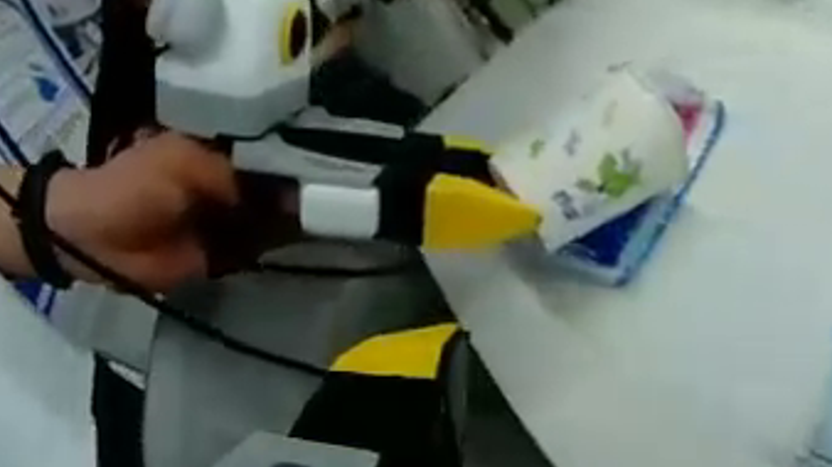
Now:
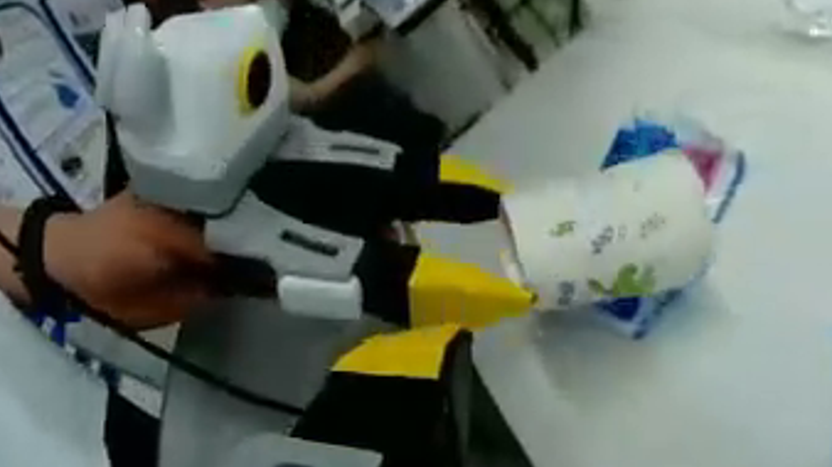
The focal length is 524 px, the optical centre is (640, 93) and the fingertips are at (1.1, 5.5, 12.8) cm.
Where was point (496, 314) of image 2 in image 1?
[501, 231]
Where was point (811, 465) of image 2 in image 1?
[804, 404]
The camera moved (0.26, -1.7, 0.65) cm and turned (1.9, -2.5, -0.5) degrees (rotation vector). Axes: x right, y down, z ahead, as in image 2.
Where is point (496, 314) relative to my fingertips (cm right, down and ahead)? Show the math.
In image 1: (501, 231)
Lens distortion: too large to triangulate
Depth ≈ 17.9 cm
Right of the camera ≈ -5.4 cm
Down from the camera ≈ 8.3 cm
Offset = (right, down, depth) - fingertips = (-5.4, 8.3, 17.9) - (1.1, 5.5, 12.8) = (-6.5, 2.8, 5.1) cm
Between the fingers? no
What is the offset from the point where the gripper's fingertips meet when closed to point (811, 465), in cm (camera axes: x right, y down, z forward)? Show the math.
In image 1: (804, 404)
Lens distortion: too large to triangulate
Depth ≈ 16.3 cm
Right of the camera ≈ 6.8 cm
Down from the camera ≈ 15.0 cm
Offset = (right, down, depth) - fingertips = (6.8, 15.0, 16.3) - (1.1, 5.5, 12.8) = (5.7, 9.5, 3.5) cm
Between the fingers? no
